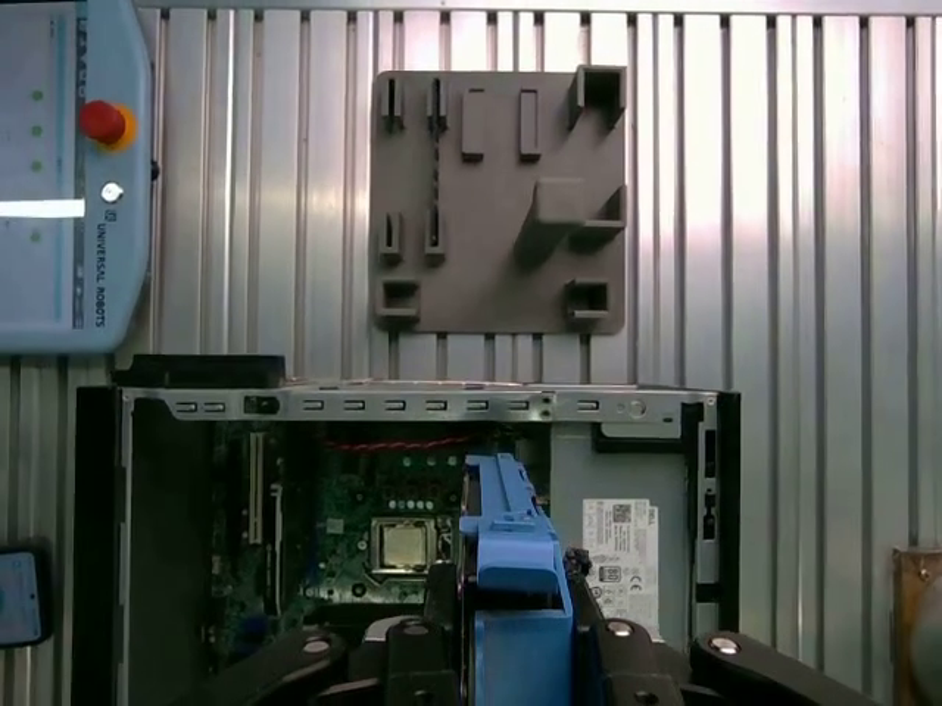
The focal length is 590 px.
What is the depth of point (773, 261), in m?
0.488
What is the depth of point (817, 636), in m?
0.481
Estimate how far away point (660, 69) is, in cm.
49.2
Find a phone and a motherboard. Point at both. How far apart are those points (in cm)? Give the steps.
Phone: at (24, 569), depth ~ 46.5 cm
Motherboard: at (334, 514), depth ~ 46.5 cm
Gap across the image ~ 25.6 cm
Depth gap = 46.5 - 46.5 = 0.0 cm
Straight-line distance = sqrt(gap across the image**2 + depth gap**2) = sqrt(25.6**2 + 0.0**2) = 25.6 cm
